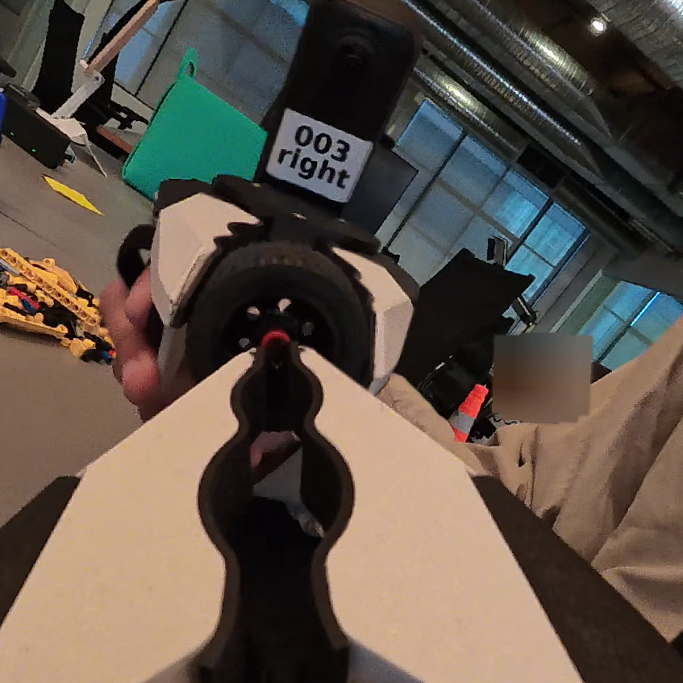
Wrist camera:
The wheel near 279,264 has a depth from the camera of 14.9 cm.
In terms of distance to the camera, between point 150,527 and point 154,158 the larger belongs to point 154,158.
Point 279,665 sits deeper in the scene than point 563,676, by 19.0 cm.
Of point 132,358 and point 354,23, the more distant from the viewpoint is point 354,23.
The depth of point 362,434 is 10.4 cm.
